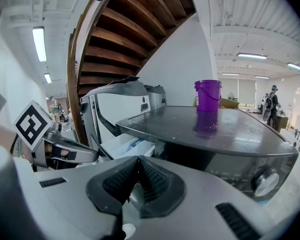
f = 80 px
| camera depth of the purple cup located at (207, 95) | 394 millimetres |
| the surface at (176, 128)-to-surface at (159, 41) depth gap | 978 millimetres |
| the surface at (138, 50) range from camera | 1194 millimetres |
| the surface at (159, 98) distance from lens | 1211 millimetres |
